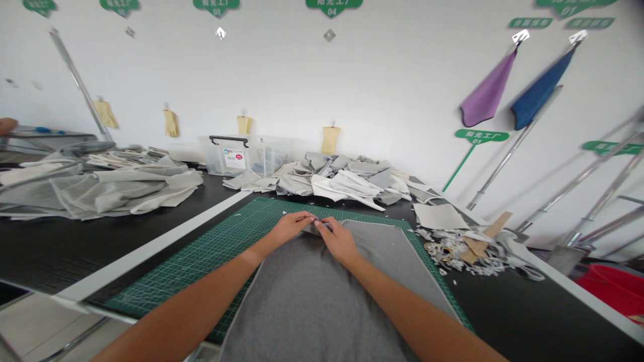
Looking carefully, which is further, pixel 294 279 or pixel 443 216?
pixel 443 216

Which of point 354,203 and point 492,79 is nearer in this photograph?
point 354,203

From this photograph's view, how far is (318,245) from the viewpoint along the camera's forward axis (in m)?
0.42

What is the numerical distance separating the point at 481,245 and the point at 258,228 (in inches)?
27.32

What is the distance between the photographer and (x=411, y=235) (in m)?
0.51

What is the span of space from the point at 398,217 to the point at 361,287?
1.278 feet

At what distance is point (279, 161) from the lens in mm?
1084

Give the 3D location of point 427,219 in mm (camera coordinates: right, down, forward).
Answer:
(425, 205, 603)

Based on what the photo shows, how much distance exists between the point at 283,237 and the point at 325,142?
1.07m

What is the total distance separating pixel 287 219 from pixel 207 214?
1.016ft

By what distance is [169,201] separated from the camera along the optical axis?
56.0 centimetres

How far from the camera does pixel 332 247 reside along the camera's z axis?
0.36m

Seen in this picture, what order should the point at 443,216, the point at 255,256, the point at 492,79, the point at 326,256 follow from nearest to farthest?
1. the point at 255,256
2. the point at 326,256
3. the point at 443,216
4. the point at 492,79

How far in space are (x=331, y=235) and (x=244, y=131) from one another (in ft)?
4.66

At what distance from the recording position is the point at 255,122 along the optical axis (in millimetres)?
1285

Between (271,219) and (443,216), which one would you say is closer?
(271,219)

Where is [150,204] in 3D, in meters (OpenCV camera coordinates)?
(-0.555, 0.107, 0.508)

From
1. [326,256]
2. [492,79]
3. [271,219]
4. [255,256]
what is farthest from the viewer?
[492,79]

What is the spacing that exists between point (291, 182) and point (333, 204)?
0.23 meters

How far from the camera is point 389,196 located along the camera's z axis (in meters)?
0.72

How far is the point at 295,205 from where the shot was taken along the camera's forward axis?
2.070 feet

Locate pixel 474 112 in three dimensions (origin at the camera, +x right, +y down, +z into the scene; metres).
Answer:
(0.999, -0.570, 0.986)

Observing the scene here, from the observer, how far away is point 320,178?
75.7cm
